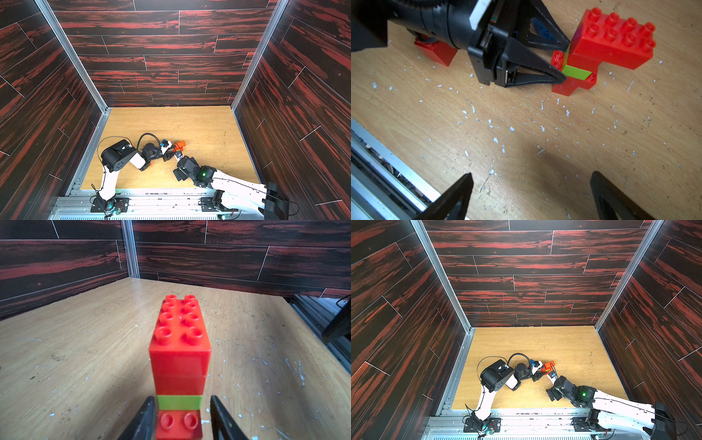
- For alignment with the lone red brick at pixel x=436, y=52, how should the TCP move across and up or down in its own frame (cm)? Positive means right and up.
= -14.1, 7.6
- To line the tool tip up with the long red eight-stud brick at pixel x=617, y=38, do you move up or down in the image?
= up
- For alignment with the long red eight-stud brick at pixel x=617, y=38, what lateral step should the arm take (cm)? Use signs: + is right.
= 7.6
